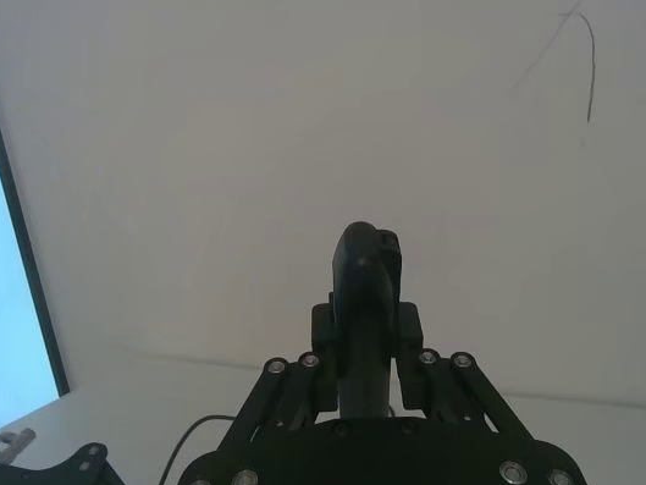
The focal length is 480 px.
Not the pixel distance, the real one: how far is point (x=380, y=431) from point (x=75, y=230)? About 914 millimetres.
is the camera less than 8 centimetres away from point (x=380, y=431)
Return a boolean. False
